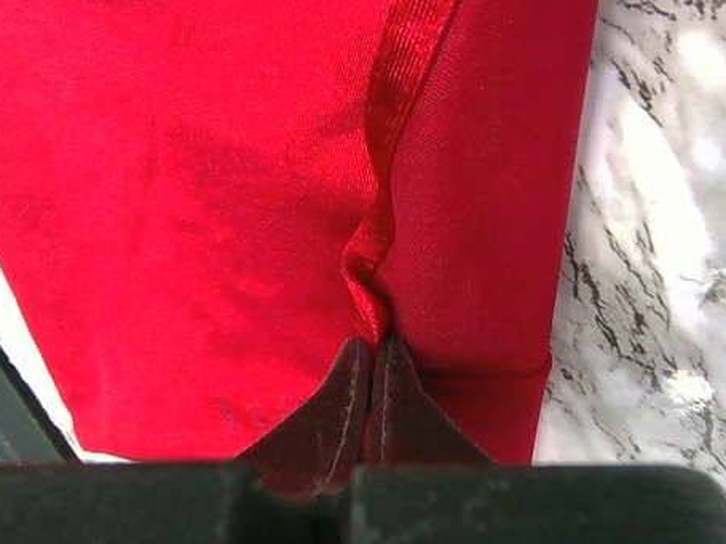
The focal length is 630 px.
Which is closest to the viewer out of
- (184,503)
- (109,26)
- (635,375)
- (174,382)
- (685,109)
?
(184,503)

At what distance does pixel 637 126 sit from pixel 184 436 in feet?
0.573

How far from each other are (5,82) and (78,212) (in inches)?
1.65

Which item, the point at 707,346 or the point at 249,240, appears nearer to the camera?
the point at 707,346

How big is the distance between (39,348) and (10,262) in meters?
0.035

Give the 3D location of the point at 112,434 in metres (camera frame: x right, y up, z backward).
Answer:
(-0.091, -0.060, -0.234)

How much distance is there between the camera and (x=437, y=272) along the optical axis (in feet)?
0.398

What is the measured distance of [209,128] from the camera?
15.4 cm

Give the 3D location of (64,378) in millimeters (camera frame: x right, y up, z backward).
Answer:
(-111, -40, -239)

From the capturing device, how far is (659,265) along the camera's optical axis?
0.114 metres

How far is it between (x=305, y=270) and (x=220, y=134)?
38 mm

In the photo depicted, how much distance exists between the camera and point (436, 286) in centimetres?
12.3

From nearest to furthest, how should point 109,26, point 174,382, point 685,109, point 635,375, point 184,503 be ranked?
point 184,503 < point 685,109 < point 635,375 < point 109,26 < point 174,382

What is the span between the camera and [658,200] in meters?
0.109

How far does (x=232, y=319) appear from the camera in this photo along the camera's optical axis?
18.0 centimetres

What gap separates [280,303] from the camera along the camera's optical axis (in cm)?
16.7

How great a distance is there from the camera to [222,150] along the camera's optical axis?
0.155m

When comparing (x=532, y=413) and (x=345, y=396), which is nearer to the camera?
(x=345, y=396)

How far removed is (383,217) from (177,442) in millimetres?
133

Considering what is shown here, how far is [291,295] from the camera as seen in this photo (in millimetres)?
164

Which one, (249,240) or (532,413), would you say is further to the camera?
(249,240)

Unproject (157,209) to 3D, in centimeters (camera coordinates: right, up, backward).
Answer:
(-5.7, 1.7, -17.7)
